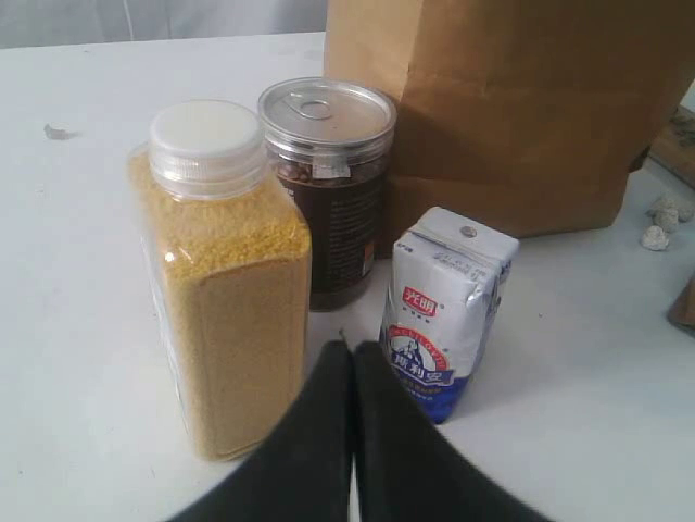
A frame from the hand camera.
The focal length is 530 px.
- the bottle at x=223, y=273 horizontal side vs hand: left
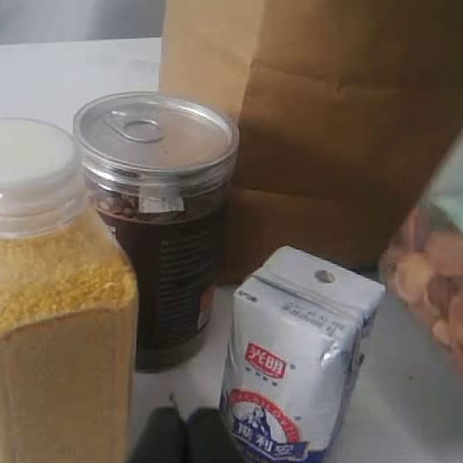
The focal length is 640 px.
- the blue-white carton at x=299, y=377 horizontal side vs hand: right
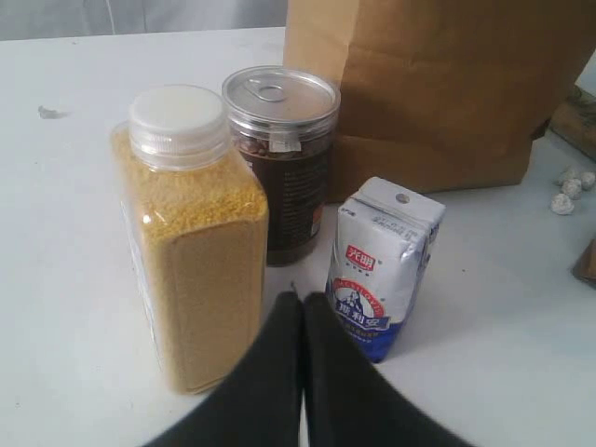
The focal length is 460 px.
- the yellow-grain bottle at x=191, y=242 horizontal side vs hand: left
